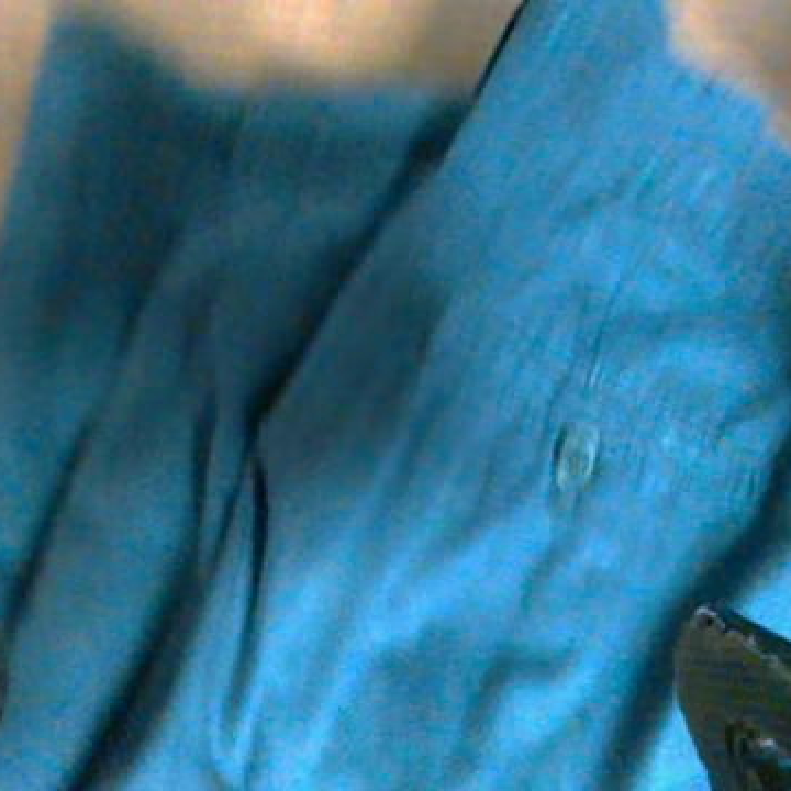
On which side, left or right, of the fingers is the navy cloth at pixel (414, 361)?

right

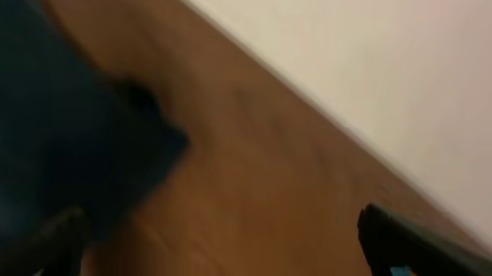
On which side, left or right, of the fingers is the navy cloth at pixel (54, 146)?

left

